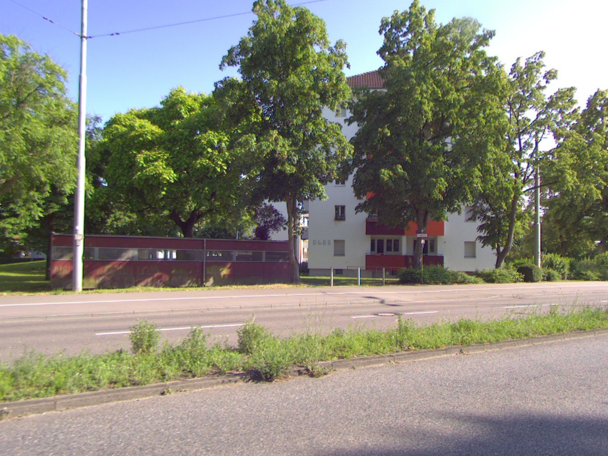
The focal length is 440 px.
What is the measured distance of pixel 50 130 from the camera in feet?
44.9

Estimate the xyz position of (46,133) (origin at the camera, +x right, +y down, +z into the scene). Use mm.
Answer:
(-7892, -2788, 13585)

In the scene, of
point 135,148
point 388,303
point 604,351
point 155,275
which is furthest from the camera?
point 135,148

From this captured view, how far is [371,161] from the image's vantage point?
23003mm

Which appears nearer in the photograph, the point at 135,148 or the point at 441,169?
the point at 441,169

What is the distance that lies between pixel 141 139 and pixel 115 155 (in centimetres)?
178

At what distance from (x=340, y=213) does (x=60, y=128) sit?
78.1ft

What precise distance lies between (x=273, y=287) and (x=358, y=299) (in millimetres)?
3647

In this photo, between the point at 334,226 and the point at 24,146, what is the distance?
2338 centimetres

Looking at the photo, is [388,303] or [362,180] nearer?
[388,303]

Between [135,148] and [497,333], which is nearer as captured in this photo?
[497,333]

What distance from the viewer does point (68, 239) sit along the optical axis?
1809 cm

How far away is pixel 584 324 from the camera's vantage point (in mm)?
8734

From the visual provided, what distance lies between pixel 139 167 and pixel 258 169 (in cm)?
846

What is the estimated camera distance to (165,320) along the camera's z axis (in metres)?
9.20

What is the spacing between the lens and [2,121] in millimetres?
15076

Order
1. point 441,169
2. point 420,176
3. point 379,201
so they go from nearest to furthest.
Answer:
point 420,176, point 441,169, point 379,201

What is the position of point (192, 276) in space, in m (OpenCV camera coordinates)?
(-5.26, 2.18, 20.62)

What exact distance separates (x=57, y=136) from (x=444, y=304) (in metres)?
13.4

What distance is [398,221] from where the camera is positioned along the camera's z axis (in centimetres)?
2781

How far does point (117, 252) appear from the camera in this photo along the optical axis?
77.1 feet

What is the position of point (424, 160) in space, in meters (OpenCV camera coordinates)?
(5.87, -3.15, 21.82)

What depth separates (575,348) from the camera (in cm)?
697
